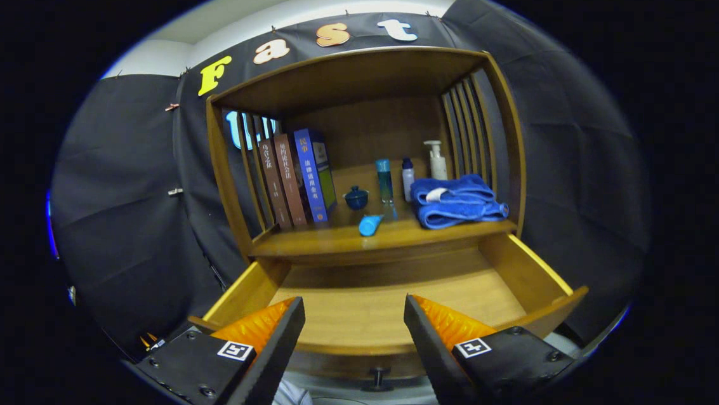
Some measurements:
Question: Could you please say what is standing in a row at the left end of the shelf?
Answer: Several upright books

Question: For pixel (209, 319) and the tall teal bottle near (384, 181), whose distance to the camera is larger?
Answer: The tall teal bottle near (384, 181).

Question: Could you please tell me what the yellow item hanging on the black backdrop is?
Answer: It is a decorative cut-out of the letter F.

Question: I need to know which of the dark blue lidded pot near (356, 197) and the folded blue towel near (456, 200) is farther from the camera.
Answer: The dark blue lidded pot.

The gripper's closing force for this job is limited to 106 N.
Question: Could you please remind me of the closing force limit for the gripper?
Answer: The gripper's closing force is limited to 106 N.

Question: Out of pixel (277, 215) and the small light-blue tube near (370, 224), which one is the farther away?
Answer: Pixel (277, 215).

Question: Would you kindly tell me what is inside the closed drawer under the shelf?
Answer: The drawer under the shelf is actually pulled open, and it looks empty.

